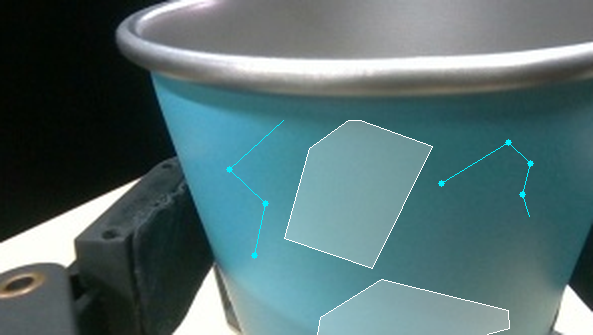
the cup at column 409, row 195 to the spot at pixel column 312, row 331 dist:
30 mm
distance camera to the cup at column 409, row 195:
47 mm
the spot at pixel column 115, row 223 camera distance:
71 mm
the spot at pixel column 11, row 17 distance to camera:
667 mm
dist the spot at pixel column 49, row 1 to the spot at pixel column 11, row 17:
58 mm
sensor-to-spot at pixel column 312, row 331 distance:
66 mm
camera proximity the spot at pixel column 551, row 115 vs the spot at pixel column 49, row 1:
the spot at pixel column 551, row 115
